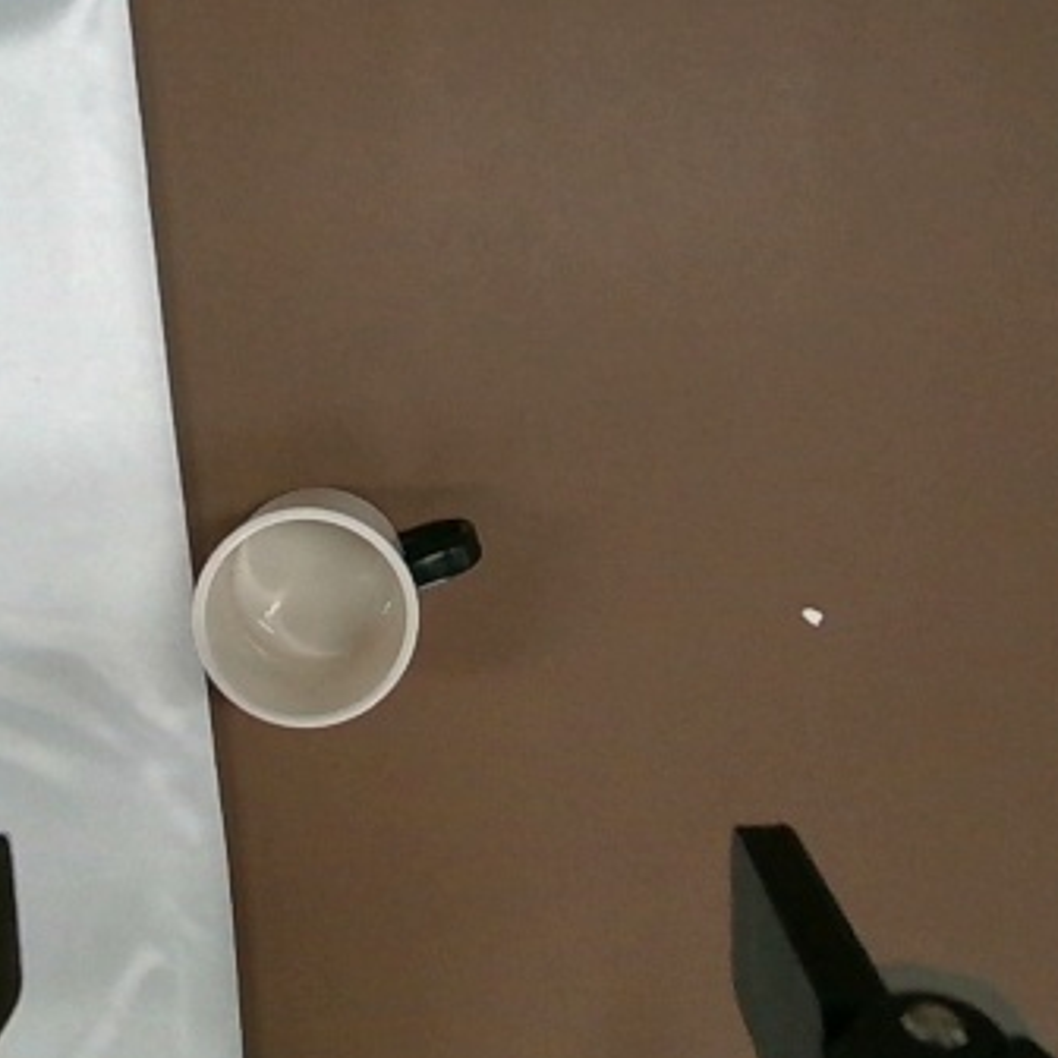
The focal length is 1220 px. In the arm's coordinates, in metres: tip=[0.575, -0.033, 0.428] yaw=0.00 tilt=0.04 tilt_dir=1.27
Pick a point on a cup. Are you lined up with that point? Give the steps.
Cup: pixel (307, 602)
Going straight down, the gripper lands at: (416, 460)
Error right in the image ~ -0.053 m
Error up in the image ~ -0.067 m
Image right, in the arm's axes = (cos(yaw), sin(yaw)) = (cos(0.00), sin(0.00)) = (1.000, 0.000)
Image up, in the arm's axes = (-sin(yaw), cos(yaw)) = (0.000, 1.000)
Move = error right * image right + error up * image up = -0.053 * (1.000, 0.000) + (-0.067) * (0.000, 1.000) = (-0.053, -0.067) m
New position = tip + move = (0.575, -0.033) + (-0.053, -0.067) = (0.522, -0.100) m
Distance to move = sqrt((-0.053)**2 + (-0.067)**2) = 0.085 m
Lined up (within 0.02 m)? 0.085 >= 0.02, so no
